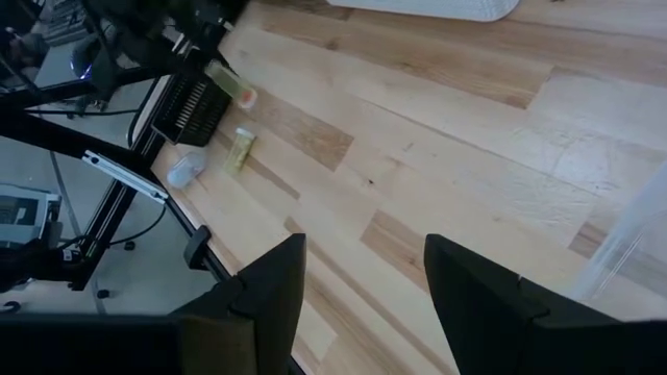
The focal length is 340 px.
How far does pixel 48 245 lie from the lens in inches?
26.25

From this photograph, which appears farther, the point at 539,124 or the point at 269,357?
the point at 539,124

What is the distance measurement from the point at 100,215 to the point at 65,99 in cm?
25.0

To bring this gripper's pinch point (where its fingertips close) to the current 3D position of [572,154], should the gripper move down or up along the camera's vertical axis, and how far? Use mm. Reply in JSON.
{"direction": "up", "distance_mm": 45}

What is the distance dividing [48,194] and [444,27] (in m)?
2.91

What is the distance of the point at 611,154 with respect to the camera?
0.24 m

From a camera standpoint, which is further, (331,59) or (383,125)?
(331,59)

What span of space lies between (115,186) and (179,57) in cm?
41.3

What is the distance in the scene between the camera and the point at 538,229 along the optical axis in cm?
25.9

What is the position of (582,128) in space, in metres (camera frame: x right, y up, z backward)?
(0.193, 0.047, -0.260)

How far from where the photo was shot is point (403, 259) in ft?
1.03

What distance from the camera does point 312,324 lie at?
35.1 centimetres

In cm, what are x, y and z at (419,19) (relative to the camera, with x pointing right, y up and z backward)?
(9.7, 19.2, -37.9)

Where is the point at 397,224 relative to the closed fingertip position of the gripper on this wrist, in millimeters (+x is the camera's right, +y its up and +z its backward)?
(52, -15, -218)

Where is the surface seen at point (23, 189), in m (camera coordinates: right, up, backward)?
(-2.101, 0.004, -2.269)

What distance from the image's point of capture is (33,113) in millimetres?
513

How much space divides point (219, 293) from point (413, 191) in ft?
0.92

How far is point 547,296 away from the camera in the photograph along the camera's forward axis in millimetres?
65

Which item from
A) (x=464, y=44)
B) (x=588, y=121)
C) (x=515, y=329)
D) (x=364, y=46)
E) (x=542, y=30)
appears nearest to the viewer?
(x=515, y=329)

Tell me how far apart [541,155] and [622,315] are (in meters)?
0.12

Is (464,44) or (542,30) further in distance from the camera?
(464,44)

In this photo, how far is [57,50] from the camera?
1072 mm

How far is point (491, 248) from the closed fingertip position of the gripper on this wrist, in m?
0.20

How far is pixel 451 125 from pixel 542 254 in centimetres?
13.8

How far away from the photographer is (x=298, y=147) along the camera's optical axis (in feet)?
1.43

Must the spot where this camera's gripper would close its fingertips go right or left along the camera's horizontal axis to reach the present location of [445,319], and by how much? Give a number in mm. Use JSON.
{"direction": "right", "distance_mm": 20}

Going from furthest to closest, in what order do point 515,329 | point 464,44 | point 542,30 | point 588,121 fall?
1. point 464,44
2. point 542,30
3. point 588,121
4. point 515,329
